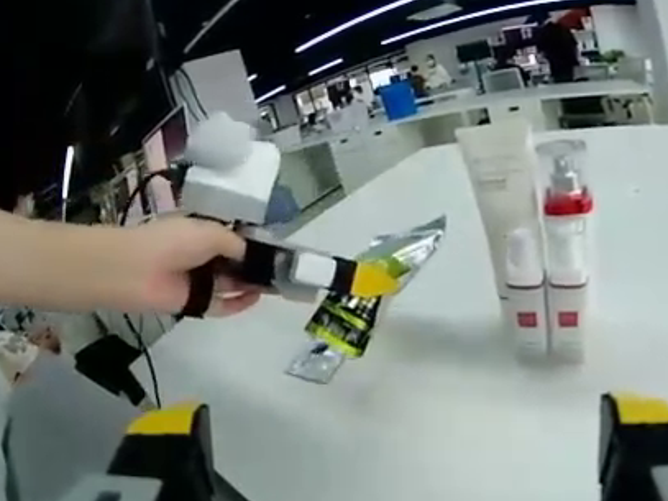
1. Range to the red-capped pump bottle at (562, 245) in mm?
~188 millimeters
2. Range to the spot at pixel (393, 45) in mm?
~4842 millimeters
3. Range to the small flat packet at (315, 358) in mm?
~364 millimeters
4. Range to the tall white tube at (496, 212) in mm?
~247 millimeters
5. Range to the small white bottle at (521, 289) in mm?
~212 millimeters
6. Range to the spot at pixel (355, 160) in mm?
~3025 millimeters
